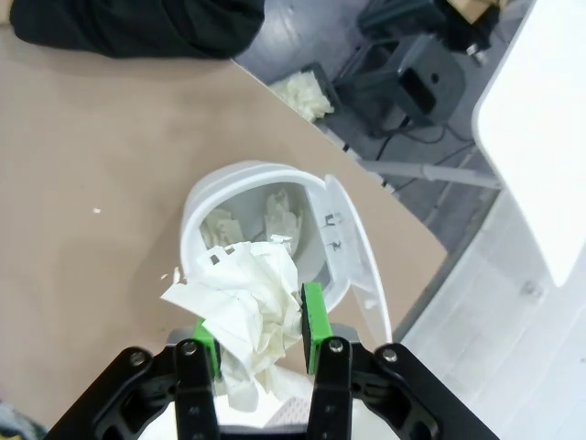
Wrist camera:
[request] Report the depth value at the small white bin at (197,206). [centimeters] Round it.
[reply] 23 centimeters.
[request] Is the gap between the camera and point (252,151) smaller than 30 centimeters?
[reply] No.
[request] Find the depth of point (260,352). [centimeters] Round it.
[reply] 13 centimeters.
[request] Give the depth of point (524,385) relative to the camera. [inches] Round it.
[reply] 39 inches.
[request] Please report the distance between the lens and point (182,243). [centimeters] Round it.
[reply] 22 centimeters.
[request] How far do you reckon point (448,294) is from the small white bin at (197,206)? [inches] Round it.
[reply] 64 inches.
